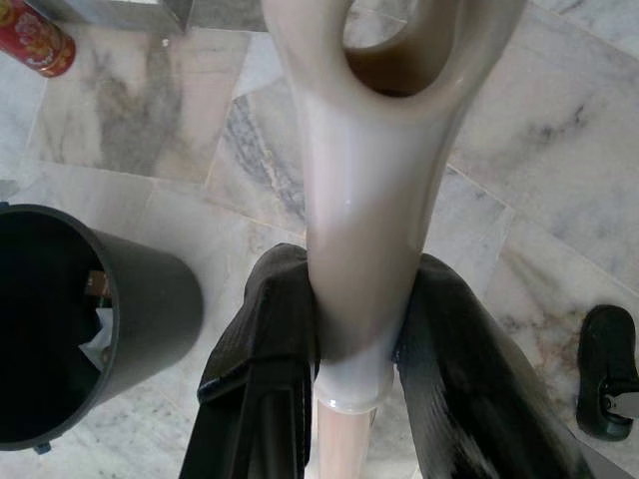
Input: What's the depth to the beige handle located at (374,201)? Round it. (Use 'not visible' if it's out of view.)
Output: The depth is 6 cm.
